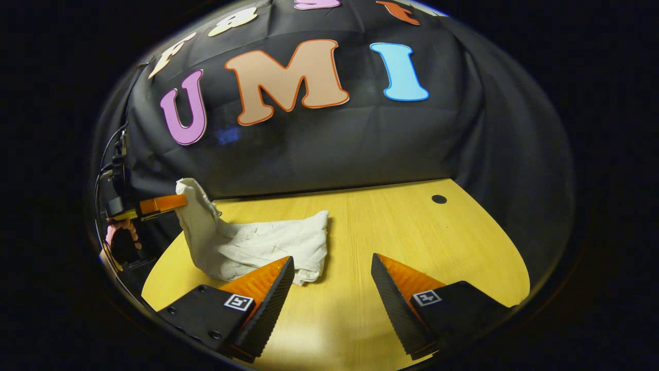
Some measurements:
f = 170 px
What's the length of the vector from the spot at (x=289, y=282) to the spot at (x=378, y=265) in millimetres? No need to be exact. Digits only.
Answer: 83
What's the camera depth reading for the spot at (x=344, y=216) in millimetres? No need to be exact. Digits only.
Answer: 474
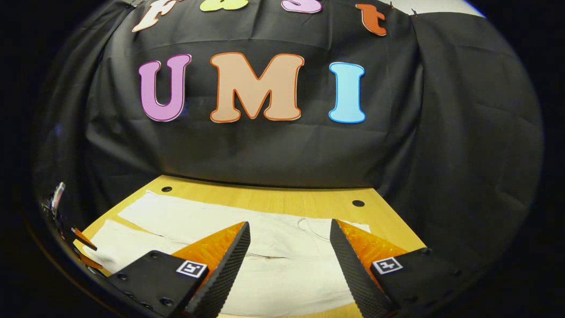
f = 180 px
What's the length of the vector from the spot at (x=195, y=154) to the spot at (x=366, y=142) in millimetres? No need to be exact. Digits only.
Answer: 675
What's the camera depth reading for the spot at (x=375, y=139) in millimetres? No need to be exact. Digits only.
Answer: 617
